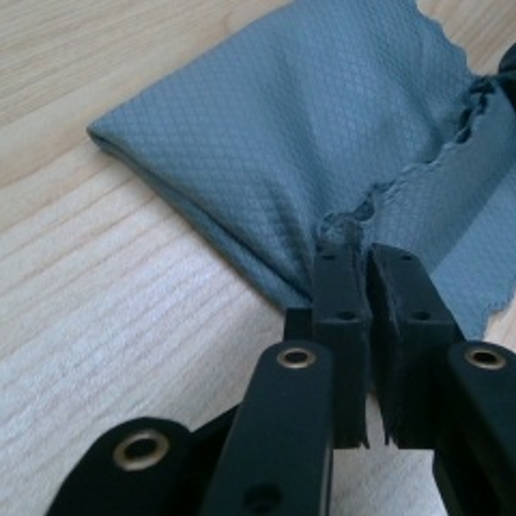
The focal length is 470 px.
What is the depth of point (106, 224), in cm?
12.3
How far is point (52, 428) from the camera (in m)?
0.097
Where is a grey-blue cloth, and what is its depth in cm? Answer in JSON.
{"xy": [327, 134], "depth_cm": 13.1}
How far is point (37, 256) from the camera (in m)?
0.115
